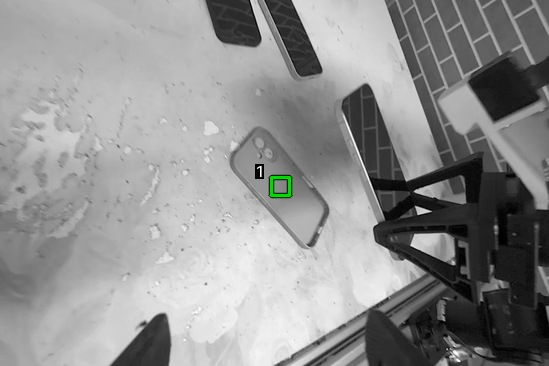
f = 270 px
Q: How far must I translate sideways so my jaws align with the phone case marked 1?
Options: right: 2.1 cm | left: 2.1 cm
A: right: 2.1 cm
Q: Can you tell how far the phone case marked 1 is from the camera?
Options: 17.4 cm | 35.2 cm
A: 35.2 cm
